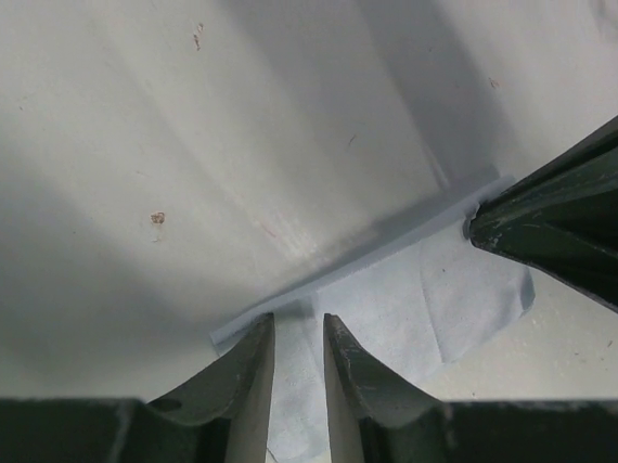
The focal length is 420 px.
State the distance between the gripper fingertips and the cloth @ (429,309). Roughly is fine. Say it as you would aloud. sixty-four millimetres
